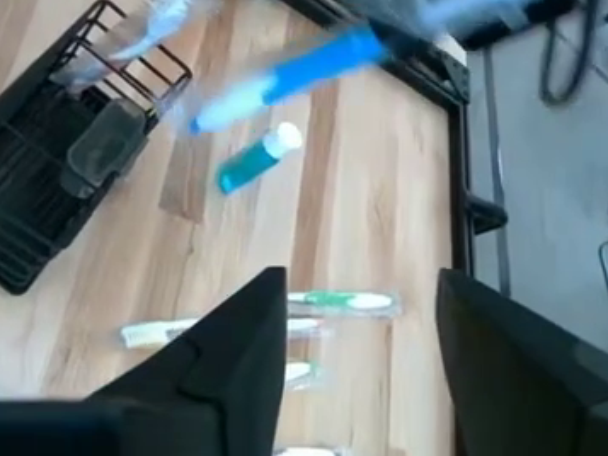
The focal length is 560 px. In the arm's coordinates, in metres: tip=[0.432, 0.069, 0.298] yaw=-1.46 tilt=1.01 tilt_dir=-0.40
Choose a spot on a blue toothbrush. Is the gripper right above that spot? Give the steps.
Blue toothbrush: pixel (351, 50)
Spot straight below the gripper: (5, 412)
Offset right in the image ≈ 0.023 m
Offset up in the image ≈ 0.091 m
Image right, in the arm's axes = (cos(yaw), sin(yaw)) = (cos(-1.46), sin(-1.46)) = (0.111, -0.994)
Image up, in the arm's axes = (-sin(yaw), cos(yaw)) = (0.994, 0.111)
Move = offset right × image right + offset up × image up = 0.023 × (0.111, -0.994) + 0.091 × (0.994, 0.111) = (0.093, -0.013) m
Target = tip + move = (0.432, 0.069) + (0.093, -0.013) = (0.525, 0.056) m
Distance to move = √(0.093² + (-0.013)²) = 0.094 m
Lined up (within 0.02 m)? 0.094 ≥ 0.02, so no
